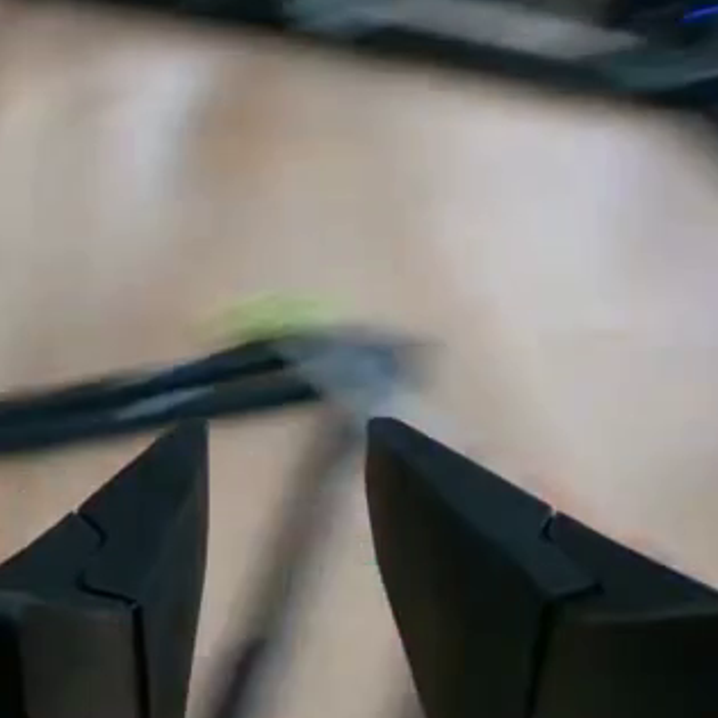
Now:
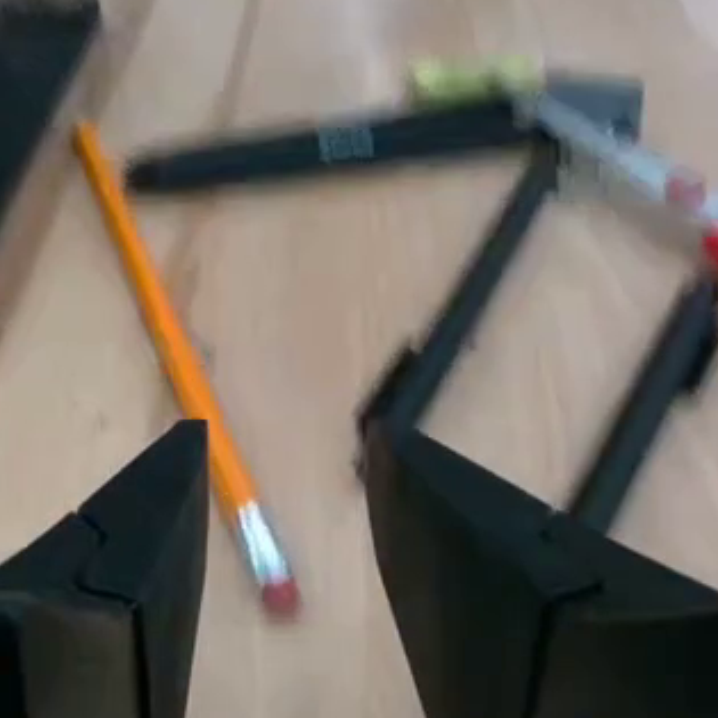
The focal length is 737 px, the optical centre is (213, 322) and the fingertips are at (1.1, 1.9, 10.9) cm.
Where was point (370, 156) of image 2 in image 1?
[165, 415]
